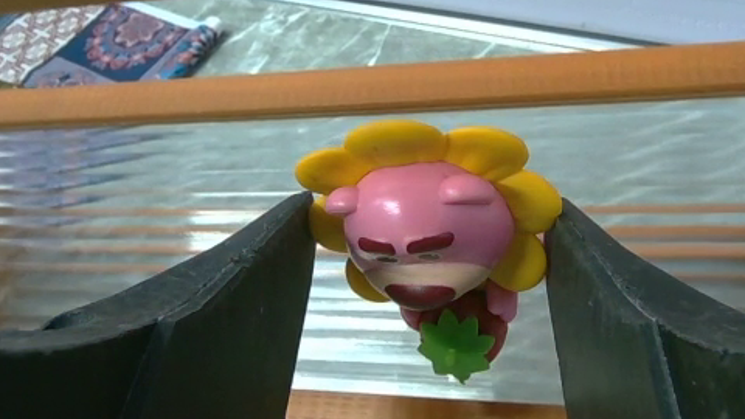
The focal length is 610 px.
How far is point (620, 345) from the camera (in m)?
0.078
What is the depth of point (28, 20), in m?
0.609
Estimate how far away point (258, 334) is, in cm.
10.3
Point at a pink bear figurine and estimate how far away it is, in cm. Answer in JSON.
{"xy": [440, 216], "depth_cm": 11.7}
